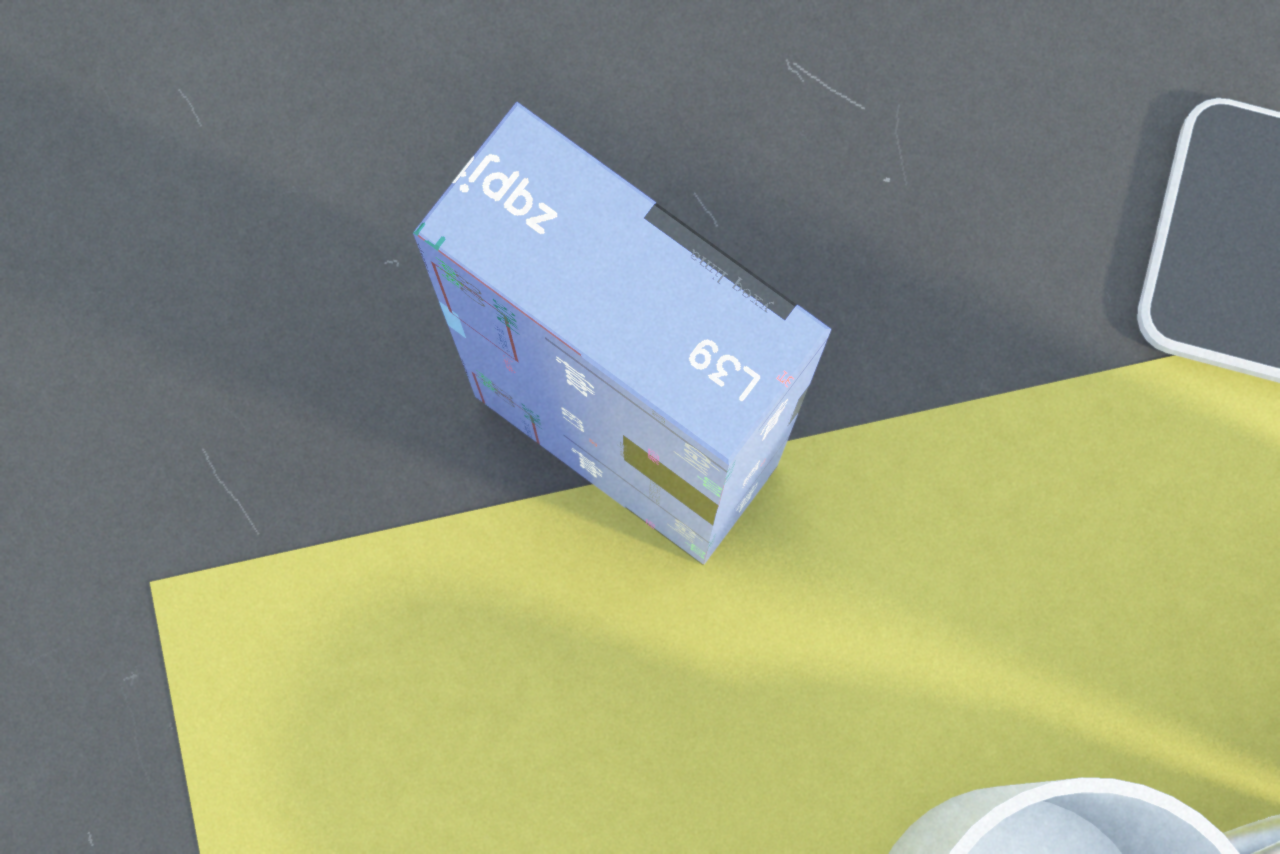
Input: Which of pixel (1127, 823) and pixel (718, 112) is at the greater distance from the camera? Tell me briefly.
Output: That's pixel (718, 112).
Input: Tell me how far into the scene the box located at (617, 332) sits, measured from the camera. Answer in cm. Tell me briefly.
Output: Estimated at 44.0 cm.
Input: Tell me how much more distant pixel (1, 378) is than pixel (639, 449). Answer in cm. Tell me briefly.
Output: Around 12.1 cm deeper.
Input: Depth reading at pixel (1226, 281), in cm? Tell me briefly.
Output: Somewhere near 61.4 cm.
